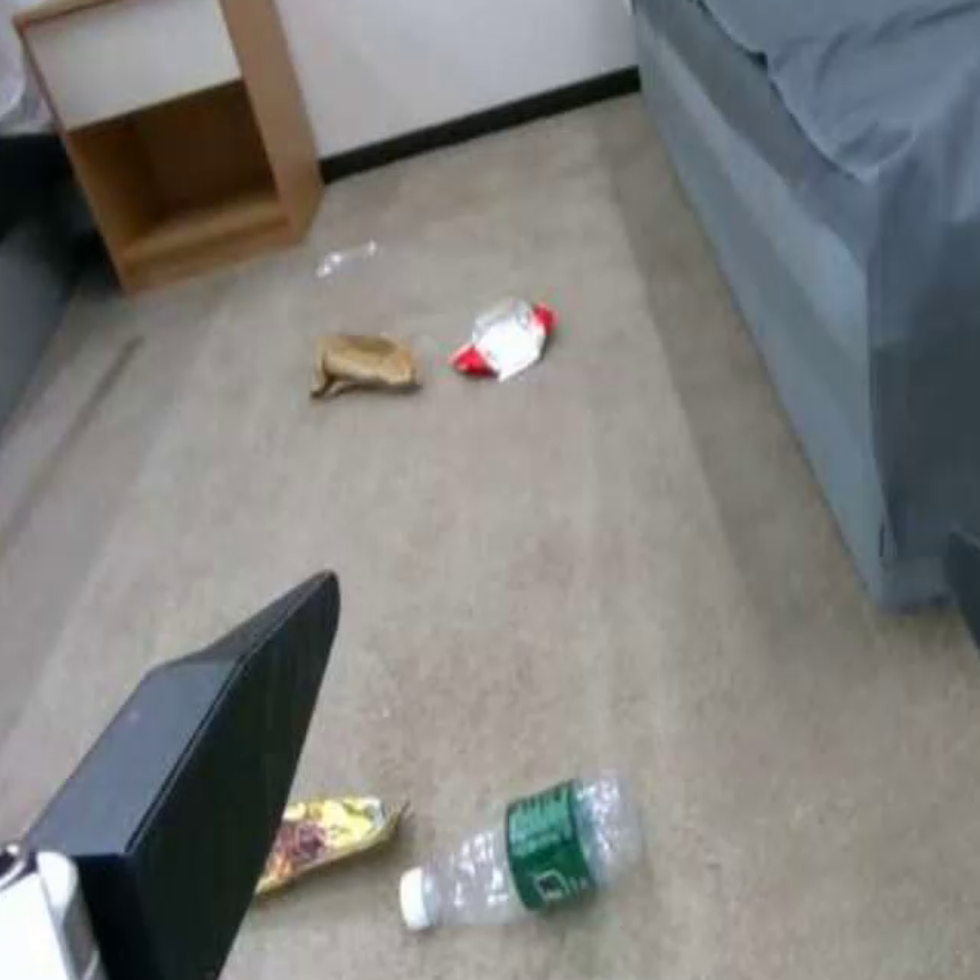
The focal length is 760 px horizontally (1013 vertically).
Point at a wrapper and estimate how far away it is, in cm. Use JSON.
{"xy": [319, 837], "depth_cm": 62.8}
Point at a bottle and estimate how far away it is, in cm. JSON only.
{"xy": [526, 851], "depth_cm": 52.6}
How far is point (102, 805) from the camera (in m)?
0.075
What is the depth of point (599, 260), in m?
1.293
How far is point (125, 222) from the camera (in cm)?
164.8
